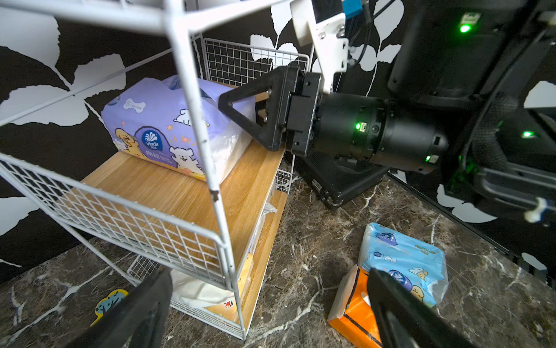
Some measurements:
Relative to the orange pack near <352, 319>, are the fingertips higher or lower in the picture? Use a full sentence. The fingertips are higher in the picture.
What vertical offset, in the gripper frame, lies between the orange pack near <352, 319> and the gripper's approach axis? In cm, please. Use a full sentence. The vertical component of the orange pack near <352, 319>'s offset from the gripper axis, in the wrist image, is 23.9 cm down.
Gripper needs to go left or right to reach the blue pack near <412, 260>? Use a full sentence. In the photo, the blue pack near <412, 260> is found to the right of the gripper.
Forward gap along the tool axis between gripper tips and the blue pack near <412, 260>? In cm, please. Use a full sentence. Looking down the gripper's axis, the fingertips are behind the blue pack near <412, 260> by 20.3 cm.
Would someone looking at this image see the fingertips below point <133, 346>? No.
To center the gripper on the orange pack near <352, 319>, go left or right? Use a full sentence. In the photo, the orange pack near <352, 319> is found to the right of the gripper.
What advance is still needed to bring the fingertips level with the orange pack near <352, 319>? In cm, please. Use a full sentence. In the pointing direction, the distance still to close between the jaws and the orange pack near <352, 319> is 10.6 cm.
